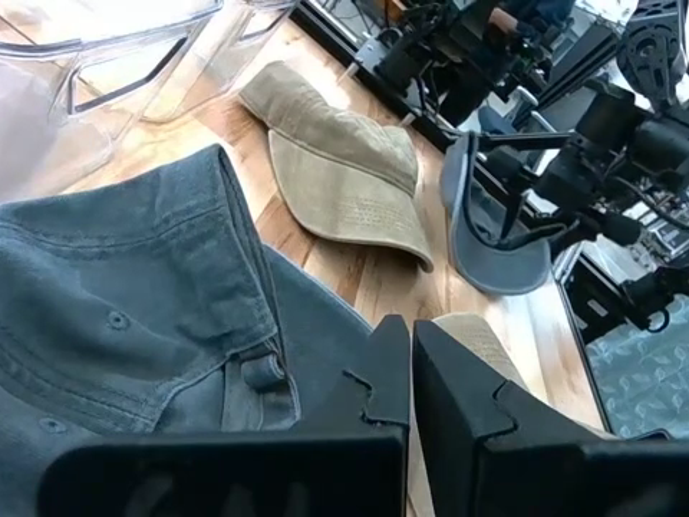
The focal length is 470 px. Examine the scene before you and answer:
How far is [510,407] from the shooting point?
0.06m

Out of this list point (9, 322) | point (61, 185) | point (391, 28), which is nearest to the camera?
point (9, 322)

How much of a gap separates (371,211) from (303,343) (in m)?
0.18

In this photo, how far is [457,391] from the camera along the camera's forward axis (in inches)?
2.73

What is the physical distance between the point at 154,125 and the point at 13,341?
183 mm

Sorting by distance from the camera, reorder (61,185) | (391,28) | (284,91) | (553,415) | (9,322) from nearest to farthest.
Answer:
(553,415) → (9,322) → (61,185) → (284,91) → (391,28)

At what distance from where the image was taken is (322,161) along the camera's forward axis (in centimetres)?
41.8

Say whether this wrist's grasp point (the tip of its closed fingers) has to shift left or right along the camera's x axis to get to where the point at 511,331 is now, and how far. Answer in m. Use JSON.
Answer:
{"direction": "right", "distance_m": 0.149}

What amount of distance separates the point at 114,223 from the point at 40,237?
0.03 meters

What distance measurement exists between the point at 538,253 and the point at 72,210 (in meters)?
0.46

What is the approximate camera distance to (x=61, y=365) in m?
0.17

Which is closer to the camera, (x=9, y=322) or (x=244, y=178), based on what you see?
(x=9, y=322)

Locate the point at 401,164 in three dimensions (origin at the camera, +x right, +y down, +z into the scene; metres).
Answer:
(0.051, -0.084, 0.415)

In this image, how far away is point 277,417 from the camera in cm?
19.9

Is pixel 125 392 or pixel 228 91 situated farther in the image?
pixel 228 91

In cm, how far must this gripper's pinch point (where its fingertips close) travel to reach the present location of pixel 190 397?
12.5

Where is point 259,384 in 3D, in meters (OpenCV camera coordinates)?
(-0.035, 0.052, 0.197)

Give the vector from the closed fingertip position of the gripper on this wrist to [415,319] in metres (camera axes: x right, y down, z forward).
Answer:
(0.036, 0.027, 0.249)

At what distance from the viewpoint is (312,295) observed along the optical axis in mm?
235

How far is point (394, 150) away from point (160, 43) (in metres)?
0.23

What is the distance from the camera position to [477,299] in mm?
449

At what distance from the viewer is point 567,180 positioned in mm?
473

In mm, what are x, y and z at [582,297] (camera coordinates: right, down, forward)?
(416, 69, 780)

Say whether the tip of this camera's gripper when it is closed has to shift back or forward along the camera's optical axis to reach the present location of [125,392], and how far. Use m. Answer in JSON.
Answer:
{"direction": "forward", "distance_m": 0.069}

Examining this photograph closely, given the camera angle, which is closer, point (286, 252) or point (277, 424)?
point (277, 424)

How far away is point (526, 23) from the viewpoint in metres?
0.60

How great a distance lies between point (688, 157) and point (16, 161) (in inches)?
20.76
